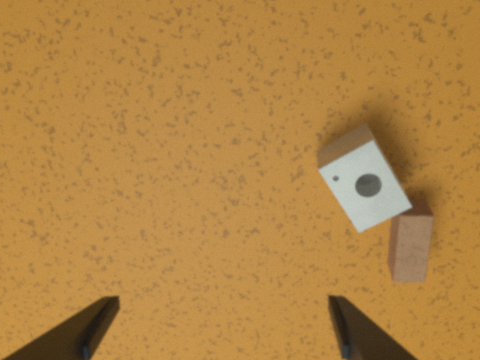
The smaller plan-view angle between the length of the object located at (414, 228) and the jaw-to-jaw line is 88°.
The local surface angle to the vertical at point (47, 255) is 90°.
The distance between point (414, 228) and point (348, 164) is 79 millimetres.
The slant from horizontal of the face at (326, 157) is 90°.
